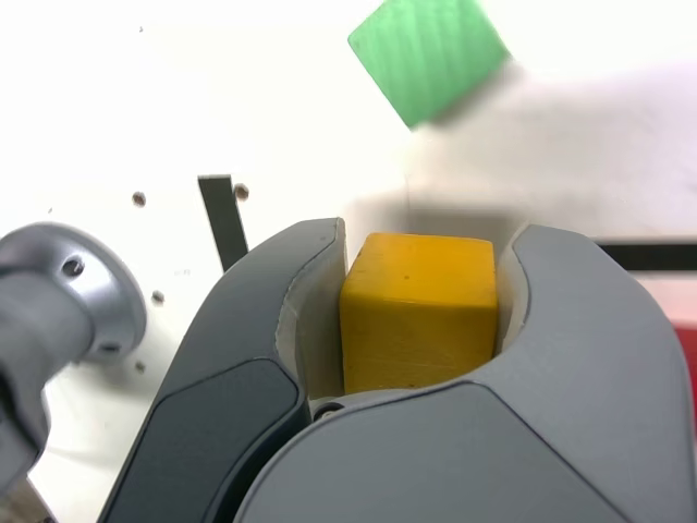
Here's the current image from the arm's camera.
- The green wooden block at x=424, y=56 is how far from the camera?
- 14.1 centimeters
